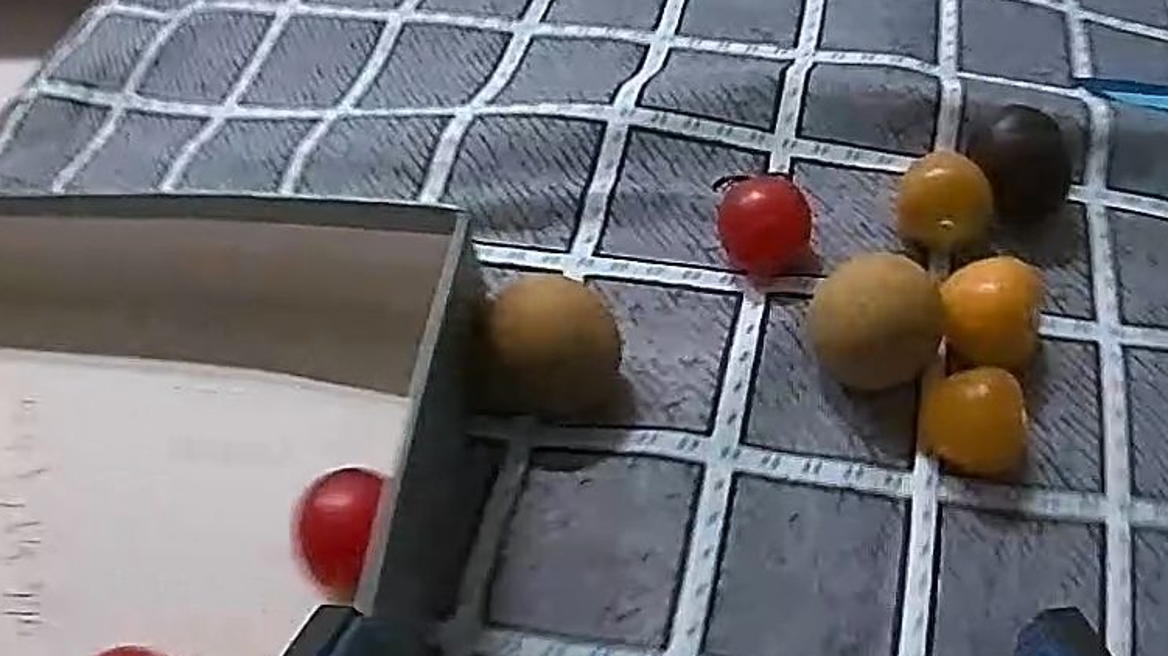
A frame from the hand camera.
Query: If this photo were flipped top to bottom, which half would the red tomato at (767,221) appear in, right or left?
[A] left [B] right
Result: B
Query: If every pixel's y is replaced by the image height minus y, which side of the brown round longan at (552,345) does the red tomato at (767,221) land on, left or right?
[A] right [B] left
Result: A
